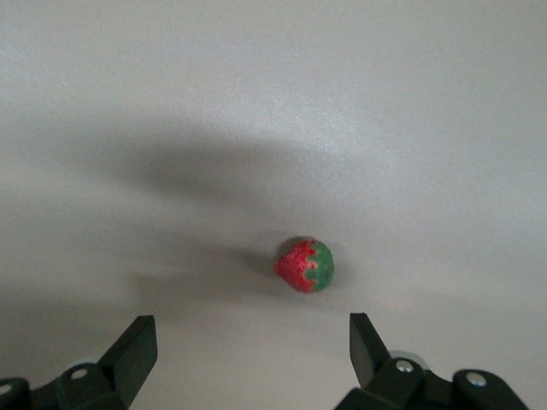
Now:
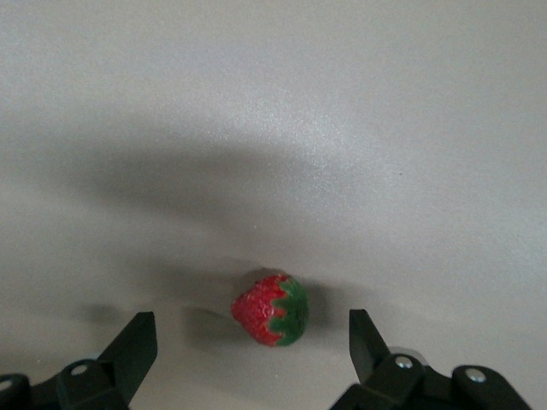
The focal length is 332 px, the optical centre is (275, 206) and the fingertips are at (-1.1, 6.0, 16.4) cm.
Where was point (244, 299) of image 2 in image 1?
[284, 258]
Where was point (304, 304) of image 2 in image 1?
[331, 261]
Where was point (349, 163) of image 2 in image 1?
[359, 150]
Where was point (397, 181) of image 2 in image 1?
[398, 162]
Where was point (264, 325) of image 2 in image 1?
[301, 276]
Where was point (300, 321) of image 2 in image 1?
[328, 273]
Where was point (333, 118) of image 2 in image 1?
[344, 115]
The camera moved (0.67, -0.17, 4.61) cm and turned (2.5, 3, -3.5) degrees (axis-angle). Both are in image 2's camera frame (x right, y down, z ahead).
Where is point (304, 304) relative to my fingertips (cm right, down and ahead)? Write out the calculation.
Match in image 1: (331, 261)
Lens distortion: small
With the camera's turn undone = (331, 261) rotated by (-2.5, -3, 3.5) degrees = (310, 278)
Disparity in y = 278 − 304 = -26 px
Pixels from centre = 278 − 206 = 72 px
Depth = (focal length × move down − pixels from centre × move ahead) ÷ disparity = (332 × (-0.17) − 72 × 4.61) ÷ (-26) = (-56.44 − 331.92) ÷ (-26) = -388.36 ÷ (-26) = 14.9 cm
Right of the camera = (x − centre x) × depth ÷ focal length = (304 − 275) × 14.9 ÷ 332 = 1.3 cm
Down from the camera = (y − centre y) × depth ÷ focal length = (304 − 206) × 14.9 ÷ 332 = 4.4 cm
From the fingertips = (right, down, depth) − fingertips = (1.3, 4.4, 14.9) − (-1.1, 6.0, 16.4) = (2.4, -1.6, -1.5) cm
Between the fingers? maybe
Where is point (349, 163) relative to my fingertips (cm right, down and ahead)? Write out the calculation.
Match in image 1: (359, 150)
Lens distortion: small
With the camera's turn undone = (359, 150) rotated by (-2.5, -3, 3.5) degrees = (343, 170)
Disparity in y = 170 − 163 = 7 px, too small to triangulate
Estimated depth ≈ 15.6 cm
Right of the camera = (x − centre x) × depth ÷ focal length = (349 − 275) × 15.6 ÷ 332 = 3.5 cm
Down from the camera = (y − centre y) × depth ÷ focal length = (163 − 206) × 15.6 ÷ 332 = -2.0 cm
From the fingertips = (right, down, depth) − fingertips = (3.5, -2.0, 15.6) − (-1.1, 6.0, 16.4) = (4.6, -8.0, -0.8) cm
Between the fingers? no
